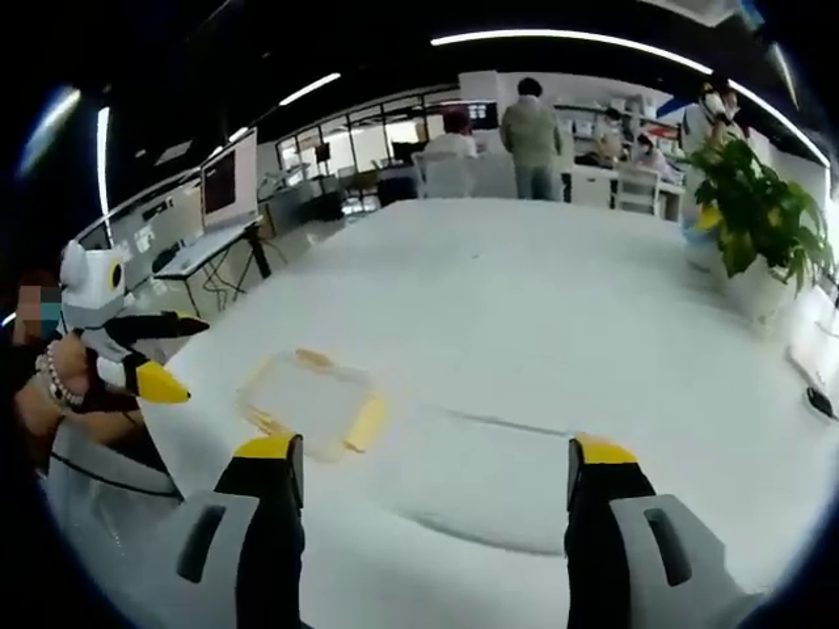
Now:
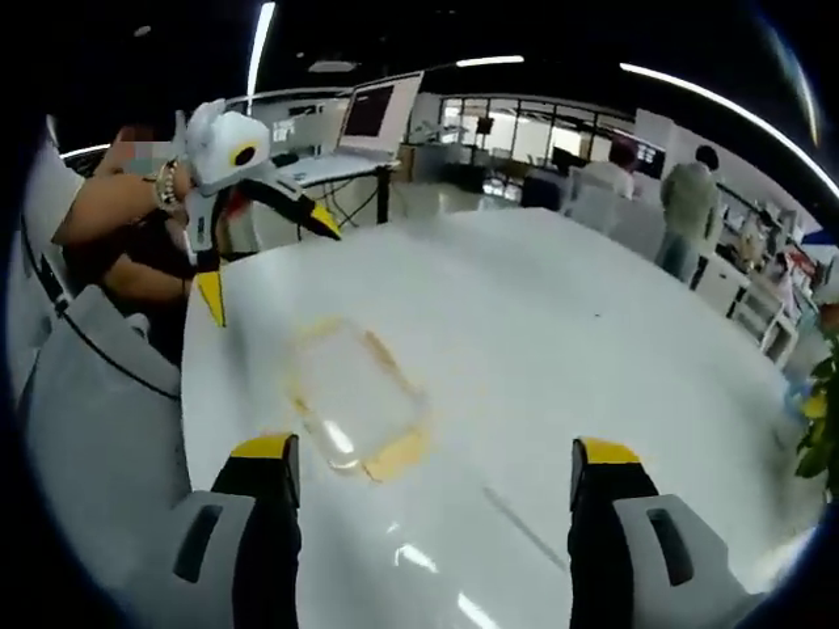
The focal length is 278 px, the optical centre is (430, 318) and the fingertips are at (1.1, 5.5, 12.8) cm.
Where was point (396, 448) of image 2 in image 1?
[364, 416]
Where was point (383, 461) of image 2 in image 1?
[359, 432]
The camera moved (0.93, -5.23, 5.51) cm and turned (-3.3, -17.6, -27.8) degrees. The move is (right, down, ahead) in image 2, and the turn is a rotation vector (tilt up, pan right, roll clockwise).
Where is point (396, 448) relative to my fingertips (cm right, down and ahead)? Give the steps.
In image 1: (364, 416)
Lens distortion: too large to triangulate
Estimated depth ≈ 22.0 cm
Right of the camera ≈ -2.9 cm
Down from the camera ≈ 11.2 cm
Offset = (right, down, depth) − fingertips = (-2.9, 11.2, 22.0) − (1.1, 5.5, 12.8) = (-4.0, 5.7, 9.2) cm
Would closing now pinch that exact spot? no
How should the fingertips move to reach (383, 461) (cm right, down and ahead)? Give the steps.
In image 1: (359, 432)
Lens distortion: too large to triangulate
Estimated depth ≈ 20.8 cm
Right of the camera ≈ -3.9 cm
Down from the camera ≈ 12.0 cm
Offset = (right, down, depth) − fingertips = (-3.9, 12.0, 20.8) − (1.1, 5.5, 12.8) = (-5.0, 6.5, 8.0) cm
Would closing now pinch that exact spot? no
